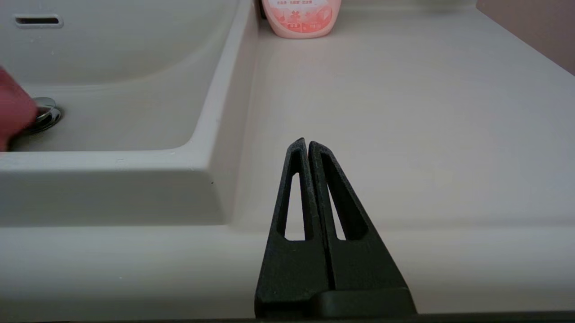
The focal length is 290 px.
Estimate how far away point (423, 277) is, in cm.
17.3
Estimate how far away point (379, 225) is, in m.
0.204
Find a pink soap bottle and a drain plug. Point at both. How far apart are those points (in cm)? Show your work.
Pink soap bottle: pixel (300, 18), depth: about 38.3 cm
Drain plug: pixel (48, 115), depth: about 37.8 cm
Difference across the image: about 35.6 cm
Depth difference = 38.3 - 37.8 = 0.5 cm
Distance = sqrt(difference across the image^2 + depth difference^2) = sqrt(35.6^2 + 0.5^2) = 35.6 cm
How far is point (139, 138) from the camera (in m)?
0.328
